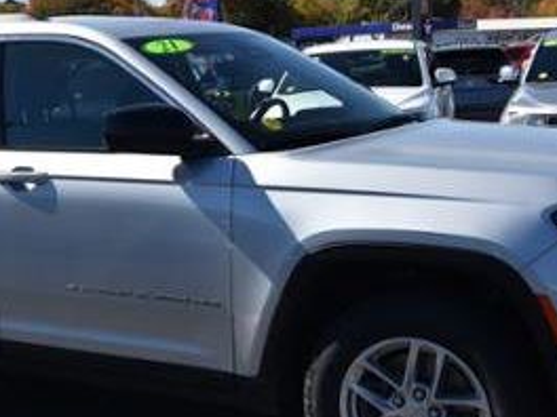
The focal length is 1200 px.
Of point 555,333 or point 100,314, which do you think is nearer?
point 555,333

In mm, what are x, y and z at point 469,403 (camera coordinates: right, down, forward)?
(634, 651, 4121)

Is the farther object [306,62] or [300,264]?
[306,62]

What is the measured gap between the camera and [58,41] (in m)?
4.90

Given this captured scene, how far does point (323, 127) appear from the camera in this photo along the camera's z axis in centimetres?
480

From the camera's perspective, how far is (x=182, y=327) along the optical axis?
14.6ft

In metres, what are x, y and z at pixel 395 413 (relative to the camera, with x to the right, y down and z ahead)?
(0.40, 0.71, 4.22)

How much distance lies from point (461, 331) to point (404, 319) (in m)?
0.19

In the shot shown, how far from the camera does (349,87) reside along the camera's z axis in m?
5.41

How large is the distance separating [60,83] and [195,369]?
132cm

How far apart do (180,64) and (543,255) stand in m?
1.68

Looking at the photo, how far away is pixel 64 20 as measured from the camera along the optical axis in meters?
5.11

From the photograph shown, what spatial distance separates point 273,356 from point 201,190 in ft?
2.13

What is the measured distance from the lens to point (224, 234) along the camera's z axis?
14.1ft

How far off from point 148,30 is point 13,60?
585mm

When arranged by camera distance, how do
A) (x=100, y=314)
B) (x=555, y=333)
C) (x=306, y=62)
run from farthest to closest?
(x=306, y=62)
(x=100, y=314)
(x=555, y=333)

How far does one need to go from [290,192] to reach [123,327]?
88cm

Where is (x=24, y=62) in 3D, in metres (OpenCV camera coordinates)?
(-1.07, -0.61, 4.95)

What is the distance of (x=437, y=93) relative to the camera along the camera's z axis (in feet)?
40.5

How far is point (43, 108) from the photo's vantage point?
487 cm

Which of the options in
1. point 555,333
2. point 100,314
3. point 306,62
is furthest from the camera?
point 306,62

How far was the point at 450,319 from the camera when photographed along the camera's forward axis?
13.3 feet
